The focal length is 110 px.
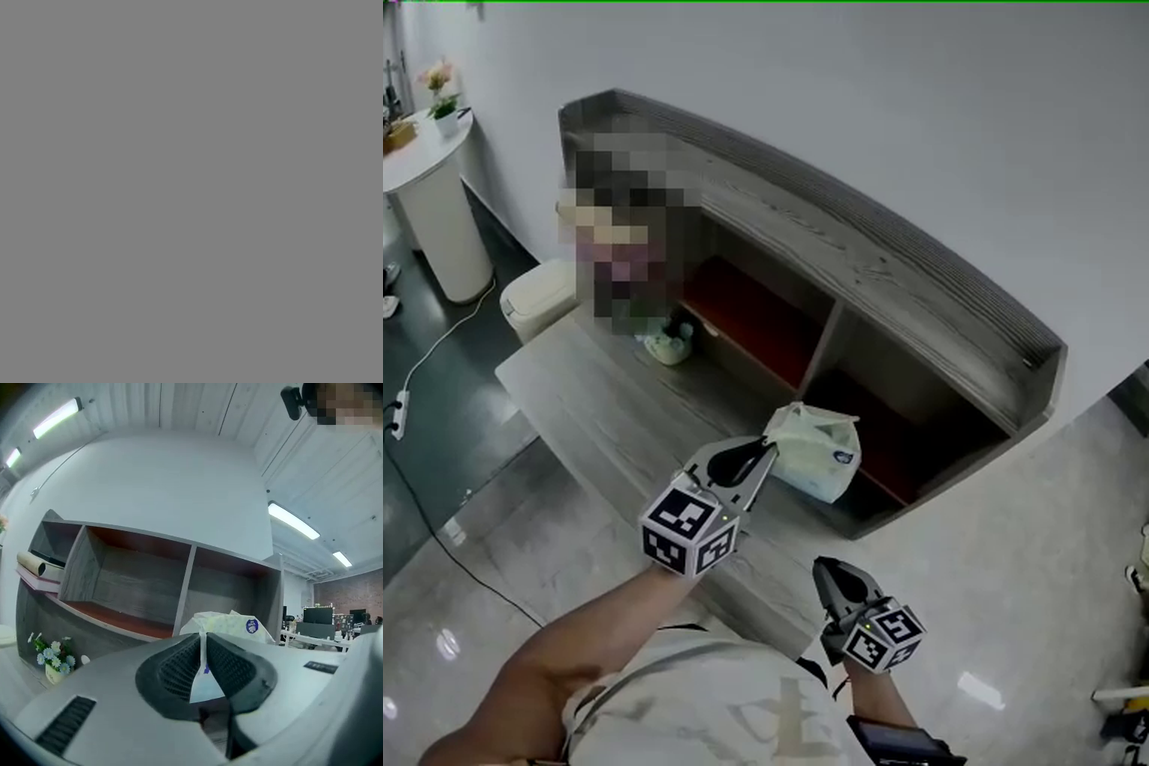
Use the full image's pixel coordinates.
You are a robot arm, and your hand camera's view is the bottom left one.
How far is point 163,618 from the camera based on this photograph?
33.4cm

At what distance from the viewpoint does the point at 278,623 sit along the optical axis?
0.23m

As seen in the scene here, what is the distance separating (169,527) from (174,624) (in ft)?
1.11

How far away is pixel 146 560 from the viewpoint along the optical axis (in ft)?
1.20

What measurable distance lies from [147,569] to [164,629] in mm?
194

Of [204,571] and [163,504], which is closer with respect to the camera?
[204,571]

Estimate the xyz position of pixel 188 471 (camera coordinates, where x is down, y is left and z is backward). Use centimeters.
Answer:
(-58.1, 3.5, -50.3)

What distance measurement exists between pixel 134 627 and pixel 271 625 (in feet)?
1.15

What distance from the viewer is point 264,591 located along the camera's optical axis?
1.030 ft

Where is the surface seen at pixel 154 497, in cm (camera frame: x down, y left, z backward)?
(-34.3, 17.2, -44.1)

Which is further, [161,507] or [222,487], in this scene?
[222,487]

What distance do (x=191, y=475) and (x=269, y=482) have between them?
1.60m

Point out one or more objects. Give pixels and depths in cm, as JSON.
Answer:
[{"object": "pack", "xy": [229, 626], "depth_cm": 12.7}]

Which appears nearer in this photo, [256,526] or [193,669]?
[193,669]

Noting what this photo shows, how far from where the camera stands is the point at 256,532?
441 mm

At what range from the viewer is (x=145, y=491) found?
0.45 m

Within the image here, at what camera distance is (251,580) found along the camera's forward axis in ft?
1.26

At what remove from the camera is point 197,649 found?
95 mm
